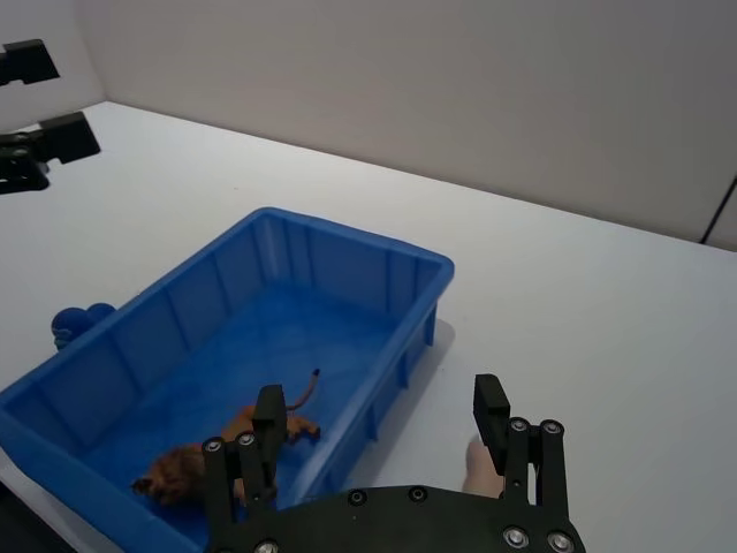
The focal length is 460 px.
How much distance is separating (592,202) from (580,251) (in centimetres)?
8.4

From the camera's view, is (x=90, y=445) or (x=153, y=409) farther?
(x=153, y=409)

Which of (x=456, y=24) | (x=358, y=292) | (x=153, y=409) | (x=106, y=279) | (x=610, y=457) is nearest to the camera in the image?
(x=610, y=457)

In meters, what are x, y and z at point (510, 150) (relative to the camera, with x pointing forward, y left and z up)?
(0.518, -0.165, 0.145)

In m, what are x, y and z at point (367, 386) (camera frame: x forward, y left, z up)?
(0.246, -0.001, -0.059)

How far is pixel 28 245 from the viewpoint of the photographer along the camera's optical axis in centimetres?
47.5

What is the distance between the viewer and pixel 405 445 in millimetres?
294

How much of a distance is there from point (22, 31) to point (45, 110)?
0.378 ft

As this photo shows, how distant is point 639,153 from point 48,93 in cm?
87.6

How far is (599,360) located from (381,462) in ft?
0.615

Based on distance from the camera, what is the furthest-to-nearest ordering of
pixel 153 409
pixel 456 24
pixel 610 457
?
pixel 456 24
pixel 153 409
pixel 610 457

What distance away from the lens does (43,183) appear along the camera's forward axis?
0.195 m

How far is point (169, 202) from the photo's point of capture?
1.786 ft

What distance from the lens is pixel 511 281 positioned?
42.0 centimetres

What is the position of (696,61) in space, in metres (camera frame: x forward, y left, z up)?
(0.390, -0.286, 0.187)

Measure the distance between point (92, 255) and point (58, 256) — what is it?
0.114 feet

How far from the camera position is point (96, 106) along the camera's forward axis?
81.2cm

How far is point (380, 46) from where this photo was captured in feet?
1.723

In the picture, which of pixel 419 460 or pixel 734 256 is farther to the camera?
pixel 734 256

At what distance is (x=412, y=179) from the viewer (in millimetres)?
582

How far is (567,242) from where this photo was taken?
468mm

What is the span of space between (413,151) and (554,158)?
17.1cm

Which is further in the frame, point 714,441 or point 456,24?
point 456,24
